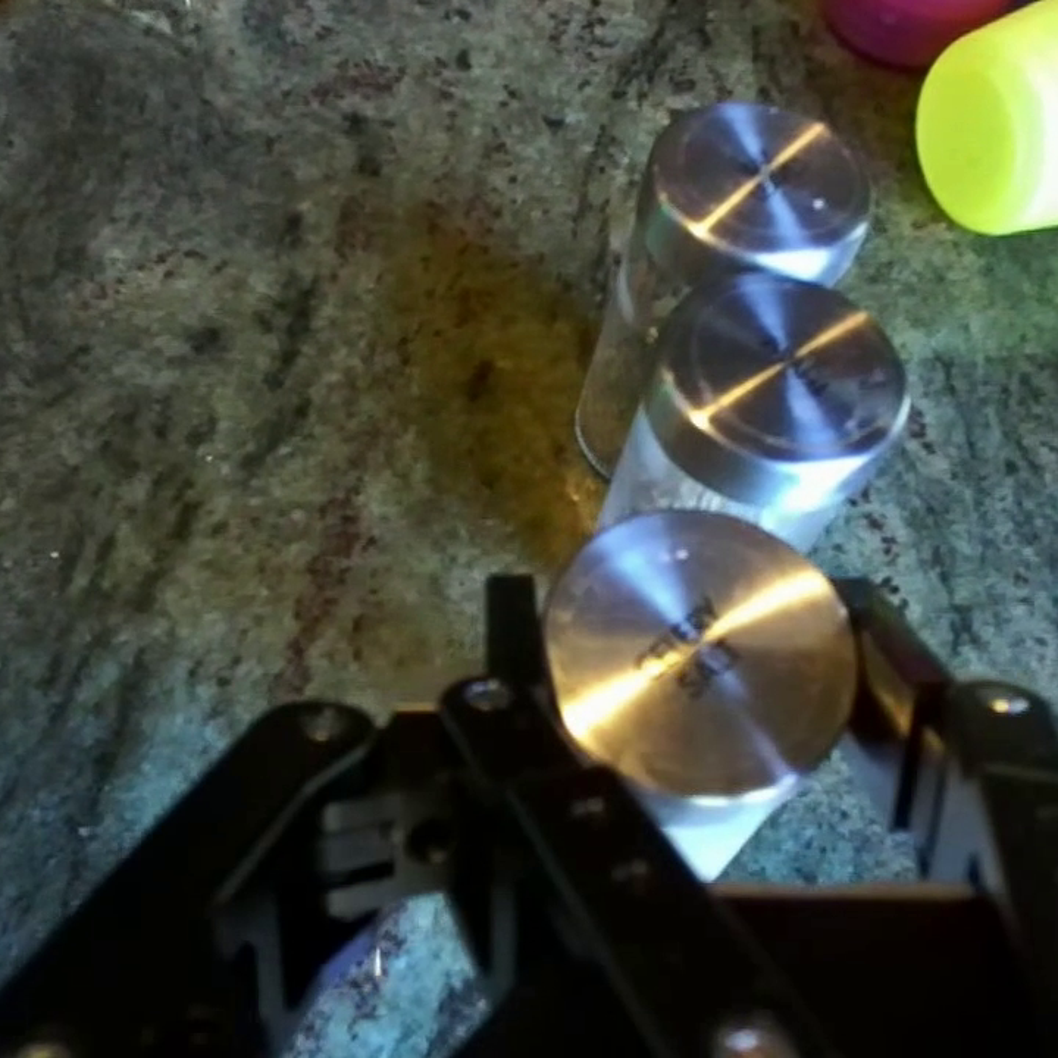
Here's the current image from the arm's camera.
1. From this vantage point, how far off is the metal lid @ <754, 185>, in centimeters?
20.7
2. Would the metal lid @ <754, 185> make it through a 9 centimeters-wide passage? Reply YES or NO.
YES
